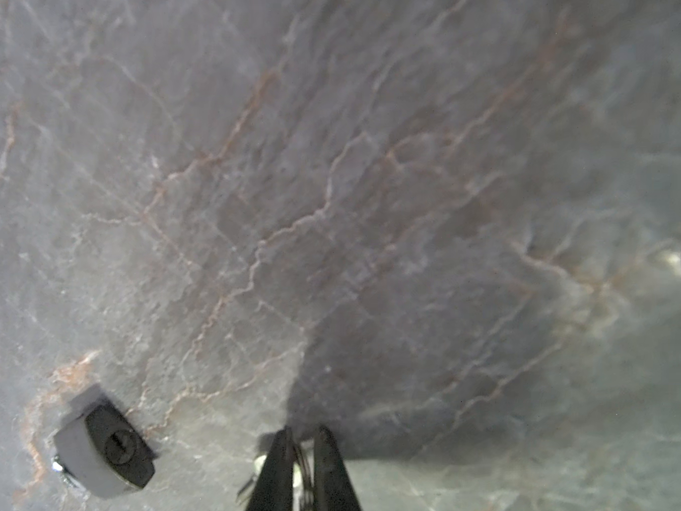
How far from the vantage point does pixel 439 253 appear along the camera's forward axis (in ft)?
0.225

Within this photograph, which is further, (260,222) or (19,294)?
(19,294)

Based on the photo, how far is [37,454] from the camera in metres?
0.150

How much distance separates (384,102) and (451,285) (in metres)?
0.035

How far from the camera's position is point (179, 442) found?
0.377 ft

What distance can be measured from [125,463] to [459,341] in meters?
0.120

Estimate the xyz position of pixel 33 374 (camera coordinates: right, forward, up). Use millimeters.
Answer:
(-124, 123, -45)

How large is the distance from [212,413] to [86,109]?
0.087m

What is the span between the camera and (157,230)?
0.270ft

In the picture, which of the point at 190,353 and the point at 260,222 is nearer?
the point at 260,222

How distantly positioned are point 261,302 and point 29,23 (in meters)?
0.080

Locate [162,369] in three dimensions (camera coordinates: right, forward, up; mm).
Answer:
(-57, 102, -34)

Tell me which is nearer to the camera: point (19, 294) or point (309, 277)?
point (309, 277)

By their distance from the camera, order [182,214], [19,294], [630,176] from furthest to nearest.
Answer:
[19,294], [182,214], [630,176]

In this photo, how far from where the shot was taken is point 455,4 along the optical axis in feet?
0.176

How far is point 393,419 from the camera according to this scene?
8.7 centimetres

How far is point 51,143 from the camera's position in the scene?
80 millimetres

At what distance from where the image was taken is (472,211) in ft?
0.211

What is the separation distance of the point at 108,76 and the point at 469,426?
11.1cm

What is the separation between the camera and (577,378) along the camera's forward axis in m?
0.072

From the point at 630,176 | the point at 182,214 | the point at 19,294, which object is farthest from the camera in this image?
the point at 19,294

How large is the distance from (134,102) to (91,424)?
103mm

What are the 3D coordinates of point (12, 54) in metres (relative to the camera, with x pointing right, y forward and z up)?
(-0.079, 0.073, 0.045)
